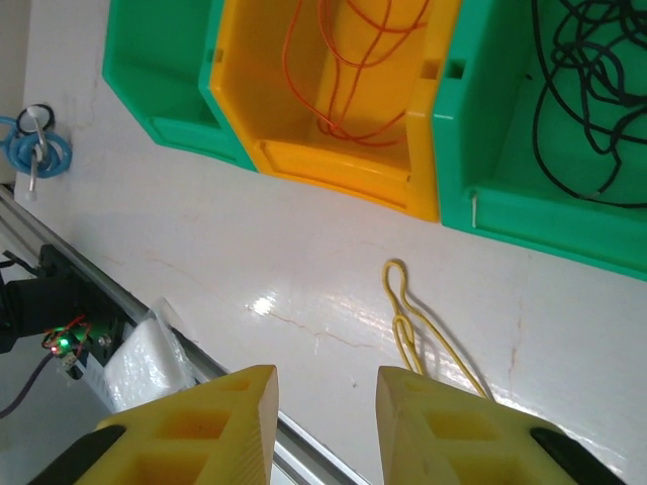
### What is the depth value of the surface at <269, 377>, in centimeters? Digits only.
8

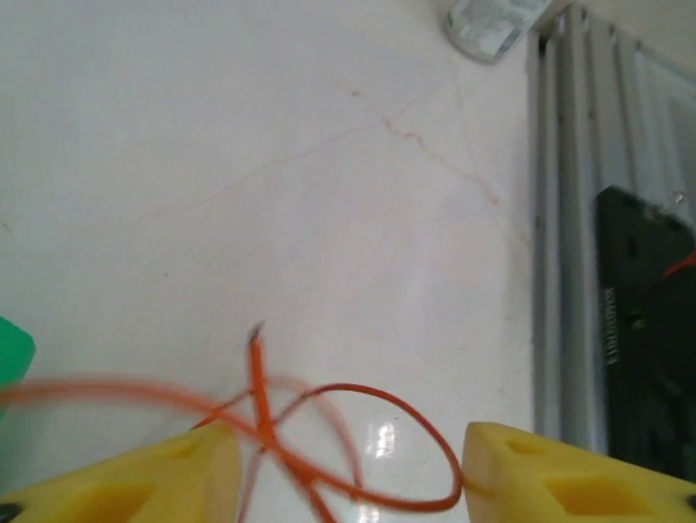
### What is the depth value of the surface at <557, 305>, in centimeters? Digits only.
26

